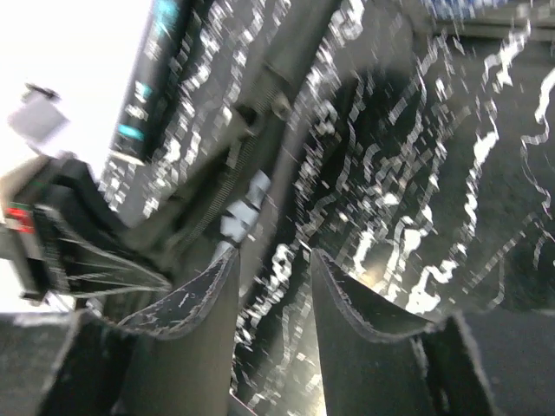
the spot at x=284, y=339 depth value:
40.2 cm
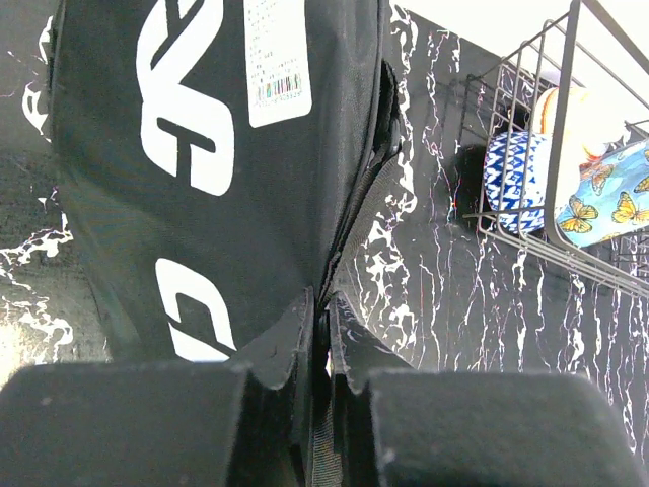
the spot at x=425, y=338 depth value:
40.2 cm
